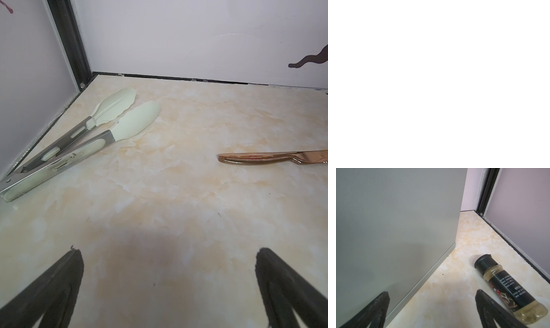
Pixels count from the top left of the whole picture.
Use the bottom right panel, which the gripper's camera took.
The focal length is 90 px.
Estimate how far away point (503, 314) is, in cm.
6.2
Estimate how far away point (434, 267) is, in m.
0.20
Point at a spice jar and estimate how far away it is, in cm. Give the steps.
Position in the image: (507, 288)
Endpoints: (500, 298), (516, 281)
Size in the image = sqrt((516 - 500)**2 + (298 - 281)**2) = 23 px
Real size ~ 3.8 cm
Depth = focal length * real size / size in the image = 90 * 3.8 / 23 = 14.9 cm
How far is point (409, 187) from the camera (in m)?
0.08
